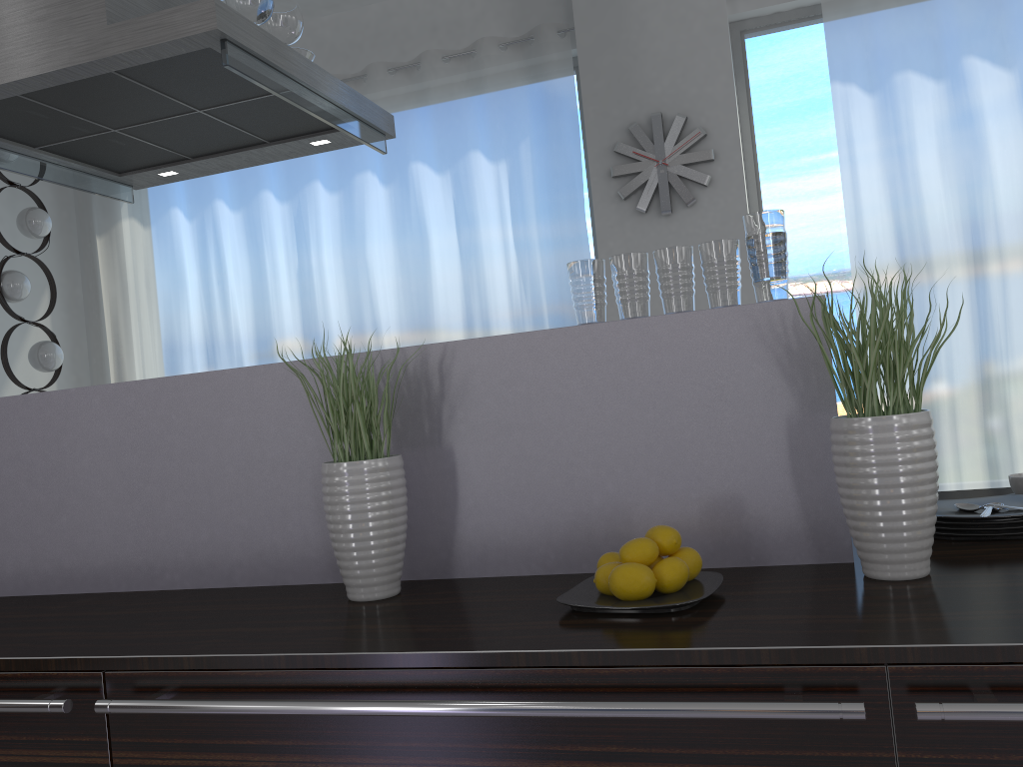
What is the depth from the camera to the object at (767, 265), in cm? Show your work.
Opposite edges: (765, 232), (770, 300)
Physical span across the line of sight ≈ 11.9 cm
Apparent span = sqrt((770 - 765)^2 + (300 - 232)^2) = 68 px
Focal length ≈ 890 px
Depth = focal length * physical span / apparent span = 890 * 11.9 / 68 = 155.8 cm
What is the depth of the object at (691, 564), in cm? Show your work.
Opposite edges: (680, 548), (698, 573)
Physical span across the line of sight ≈ 4.9 cm
Apparent span = sqrt((698 - 680)^2 + (573 - 548)^2) = 31 px
Depth = focal length * physical span / apparent span = 890 * 4.9 / 31 = 140.7 cm
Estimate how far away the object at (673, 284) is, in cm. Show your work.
Opposite edges: (672, 246), (680, 311)
Physical span across the line of sight ≈ 11.8 cm
Apparent span = sqrt((680 - 672)^2 + (311 - 246)^2) = 65 px
Depth = focal length * physical span / apparent span = 890 * 11.8 / 65 = 161.6 cm
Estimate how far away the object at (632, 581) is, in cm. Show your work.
Opposite edges: (608, 581), (656, 581)
Physical span across the line of sight ≈ 7.1 cm
Apparent span = 656 - 608 = 48 px
Depth = focal length * physical span / apparent span = 890 * 7.1 / 48 = 131.6 cm
